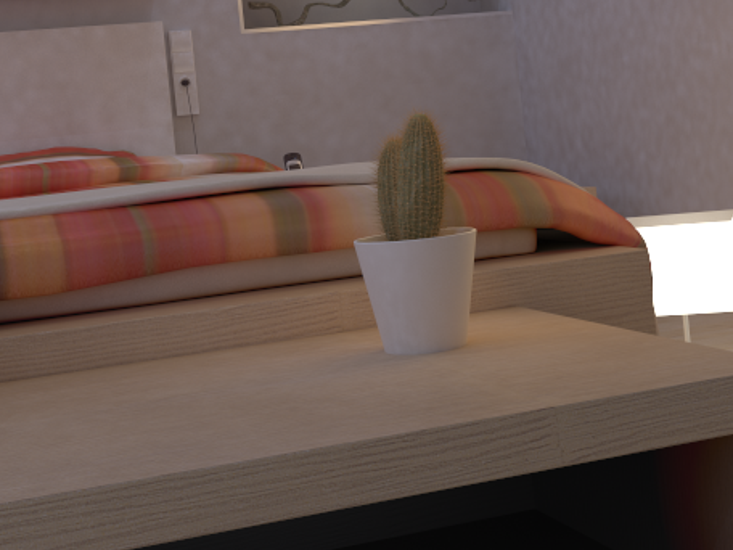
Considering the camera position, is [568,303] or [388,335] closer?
[388,335]

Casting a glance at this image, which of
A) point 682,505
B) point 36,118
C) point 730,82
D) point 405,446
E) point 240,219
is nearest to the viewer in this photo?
point 405,446

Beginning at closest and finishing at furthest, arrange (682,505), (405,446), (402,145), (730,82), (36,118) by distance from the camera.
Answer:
(405,446), (682,505), (402,145), (730,82), (36,118)

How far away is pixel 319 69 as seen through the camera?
4.97 m

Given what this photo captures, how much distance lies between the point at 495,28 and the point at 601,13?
0.70 meters

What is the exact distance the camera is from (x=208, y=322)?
1.82m

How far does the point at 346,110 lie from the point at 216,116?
47cm

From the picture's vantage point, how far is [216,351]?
5.97ft

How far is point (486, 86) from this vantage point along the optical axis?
5.16m

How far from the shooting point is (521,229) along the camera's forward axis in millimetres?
2091

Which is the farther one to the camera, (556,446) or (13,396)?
(13,396)

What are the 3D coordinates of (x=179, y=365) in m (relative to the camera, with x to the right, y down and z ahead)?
(-0.22, 0.11, 1.73)

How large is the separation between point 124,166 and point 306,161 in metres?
1.36

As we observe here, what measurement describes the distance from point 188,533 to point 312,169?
1322 millimetres

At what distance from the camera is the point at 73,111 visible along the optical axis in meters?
4.62

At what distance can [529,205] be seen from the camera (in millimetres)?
2048

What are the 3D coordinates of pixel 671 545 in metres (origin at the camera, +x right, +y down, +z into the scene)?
(0.32, 0.28, 1.53)

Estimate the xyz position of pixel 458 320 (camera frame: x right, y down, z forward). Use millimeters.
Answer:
(106, 52, 1636)

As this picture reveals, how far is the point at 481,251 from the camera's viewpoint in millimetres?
2073

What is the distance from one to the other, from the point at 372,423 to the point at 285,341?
1.90 ft

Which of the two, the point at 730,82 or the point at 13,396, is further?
the point at 730,82

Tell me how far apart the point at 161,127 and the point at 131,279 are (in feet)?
9.49

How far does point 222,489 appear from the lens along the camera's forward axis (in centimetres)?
118
